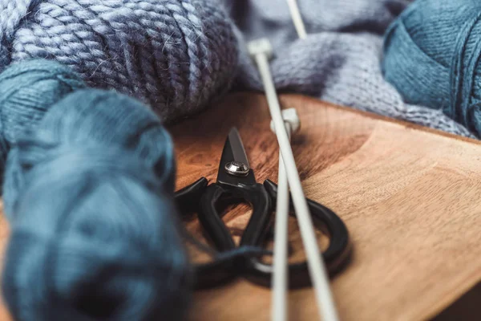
0.08 meters wide hole, the scissors handle seen at (x=329, y=255) pass or not Answer: Yep.
Could you check which is nearer to the camera, the scissors blade seen at (x=234, y=160) or the scissors handle seen at (x=329, y=255)? Answer: Pretty sure it's the scissors handle.
I'm about to grab the scissors blade seen at (x=234, y=160). How wide is it? Answer: I'd estimate 0.014 meters.
